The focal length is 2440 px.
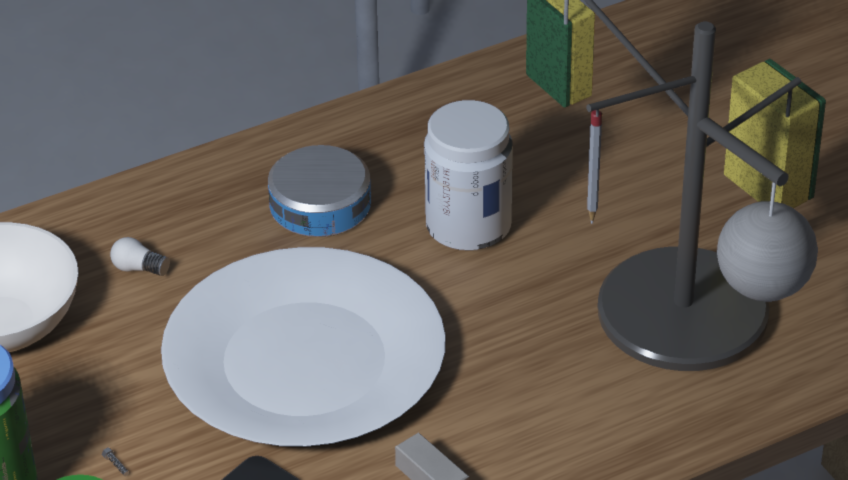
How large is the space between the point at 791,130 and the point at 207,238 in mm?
489

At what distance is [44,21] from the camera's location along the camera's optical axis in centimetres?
359.1

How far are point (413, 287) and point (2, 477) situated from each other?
37.9cm

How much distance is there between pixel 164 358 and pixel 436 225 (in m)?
0.259

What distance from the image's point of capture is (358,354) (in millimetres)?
1910

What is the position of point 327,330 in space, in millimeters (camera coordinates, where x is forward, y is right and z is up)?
(1931, -76, -72)

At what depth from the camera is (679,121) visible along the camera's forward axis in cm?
212.5

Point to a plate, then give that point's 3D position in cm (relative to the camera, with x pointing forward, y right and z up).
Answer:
[303,346], at (191.7, -9.5, -8.4)

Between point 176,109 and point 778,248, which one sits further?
point 176,109

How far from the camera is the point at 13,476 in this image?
1.748 metres

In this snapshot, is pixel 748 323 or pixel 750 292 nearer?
pixel 750 292

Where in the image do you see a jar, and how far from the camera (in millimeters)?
(468, 175), 1943 millimeters

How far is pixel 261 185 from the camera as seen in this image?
81.45 inches

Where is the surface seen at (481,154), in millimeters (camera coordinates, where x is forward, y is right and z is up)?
(1934, 46, 68)

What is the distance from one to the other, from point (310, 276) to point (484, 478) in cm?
25.1

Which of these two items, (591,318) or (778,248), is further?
(591,318)

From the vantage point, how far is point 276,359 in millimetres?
1907

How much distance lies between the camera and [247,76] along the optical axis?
3.488 metres

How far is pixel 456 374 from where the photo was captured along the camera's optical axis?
6.227ft
